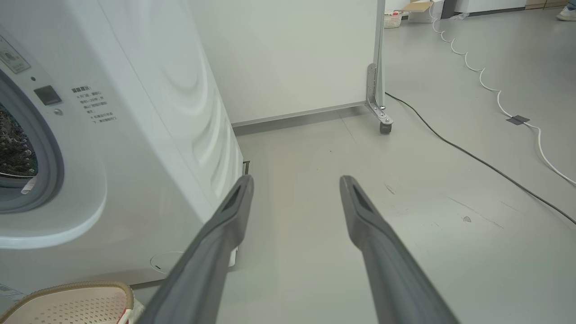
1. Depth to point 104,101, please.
It's about 25.1 centimeters away.
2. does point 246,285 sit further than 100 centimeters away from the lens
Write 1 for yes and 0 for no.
0
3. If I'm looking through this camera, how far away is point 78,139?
Maybe 29.0 centimeters.
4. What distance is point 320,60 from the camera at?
81.7 centimeters from the camera.
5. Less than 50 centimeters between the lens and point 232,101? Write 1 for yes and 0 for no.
0
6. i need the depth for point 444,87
Around 111.8 centimeters.
